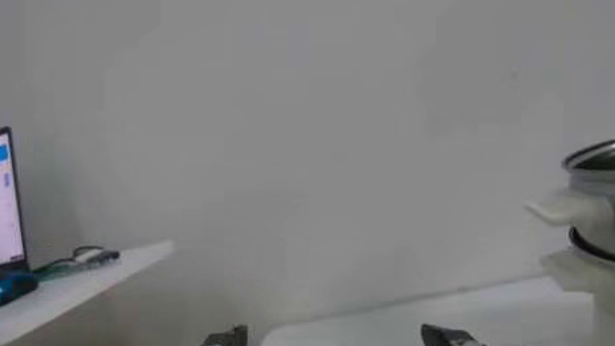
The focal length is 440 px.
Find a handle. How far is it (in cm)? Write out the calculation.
Location: (581, 210)
Edge pixels: (528, 203), (613, 215)
Apparent span = √((613 − 528)² + (215 − 203)²) = 86 px
Physical span ≈ 7.3 cm
Distance = focal length × physical span / apparent span = 440 × 7.3 / 86 = 37.3 cm
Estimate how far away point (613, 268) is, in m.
0.35
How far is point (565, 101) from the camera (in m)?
0.66
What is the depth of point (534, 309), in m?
0.61
